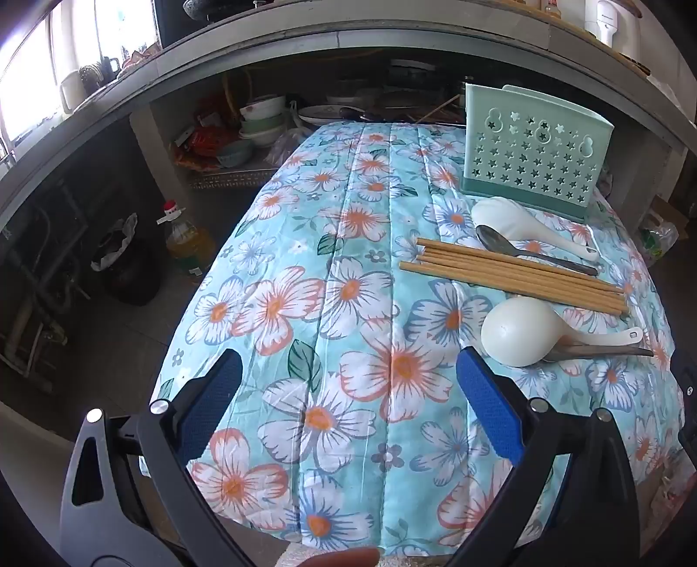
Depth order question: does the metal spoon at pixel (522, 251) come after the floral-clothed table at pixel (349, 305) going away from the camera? Yes
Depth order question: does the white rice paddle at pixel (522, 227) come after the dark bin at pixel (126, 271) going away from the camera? No
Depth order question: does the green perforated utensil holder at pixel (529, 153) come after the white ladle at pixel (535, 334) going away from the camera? Yes
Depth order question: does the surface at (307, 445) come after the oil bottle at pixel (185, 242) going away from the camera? No
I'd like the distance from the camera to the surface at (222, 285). Estimated at 22.6 cm.
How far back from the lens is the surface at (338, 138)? Somewhere near 41.8 cm.
